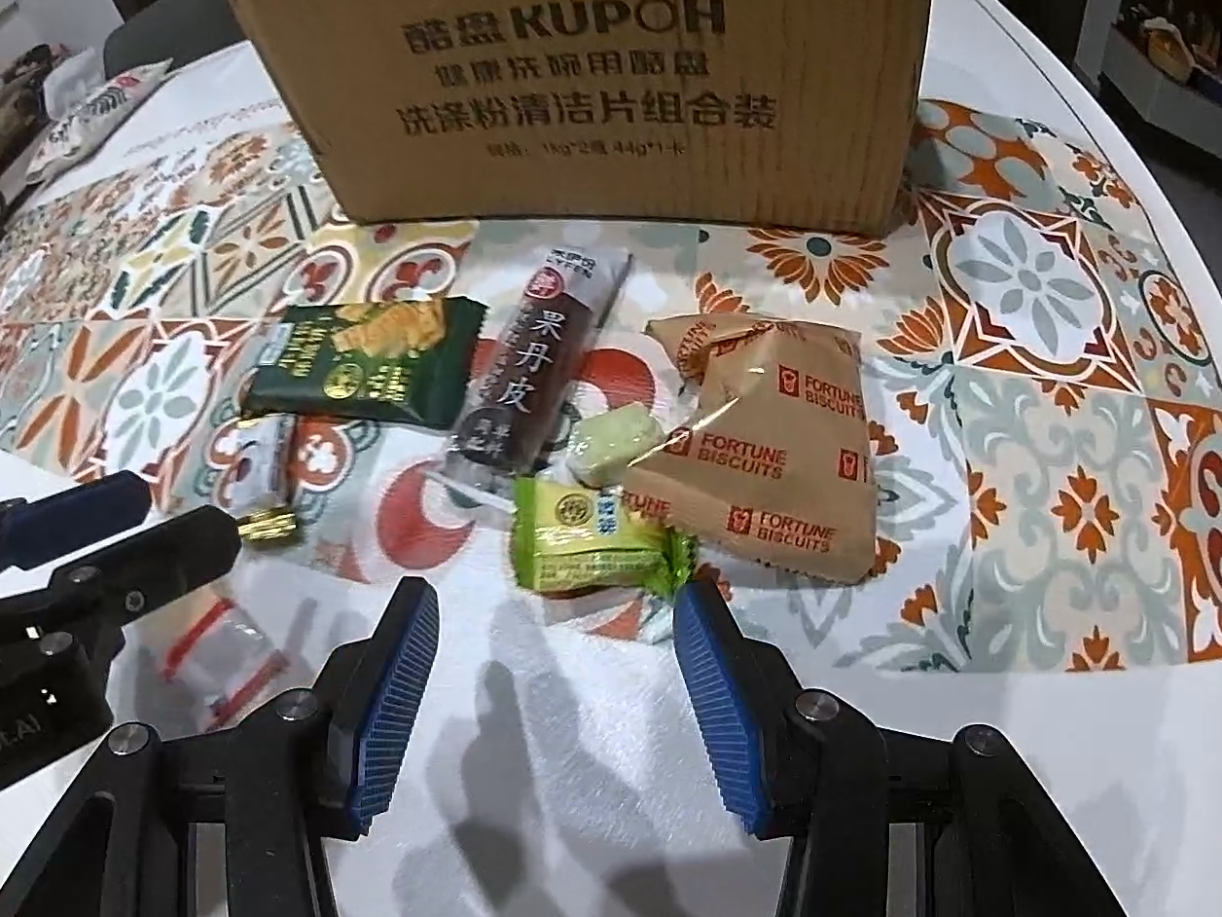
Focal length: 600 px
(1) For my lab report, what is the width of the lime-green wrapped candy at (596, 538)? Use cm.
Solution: 2.6 centimetres wide.
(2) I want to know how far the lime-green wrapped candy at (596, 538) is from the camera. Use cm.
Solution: Its depth is about 14.4 centimetres.
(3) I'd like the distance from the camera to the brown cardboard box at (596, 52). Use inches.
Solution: It's about 6.3 inches away.
